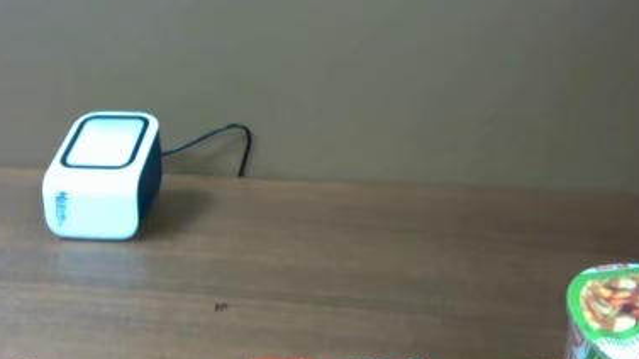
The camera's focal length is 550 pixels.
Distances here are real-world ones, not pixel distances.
So how far is the spot at column 499, row 319 from the spot at column 583, row 97? Tell me briefly.
=> Somewhere around 29.4 centimetres.
the depth at the spot at column 443, row 114? Answer in a sentence.
=> The camera is 60.1 centimetres from the spot at column 443, row 114.
Along the viewing direction, how far away is the spot at column 65, row 259? Answer in a sentence.
=> It's about 47.1 centimetres away.
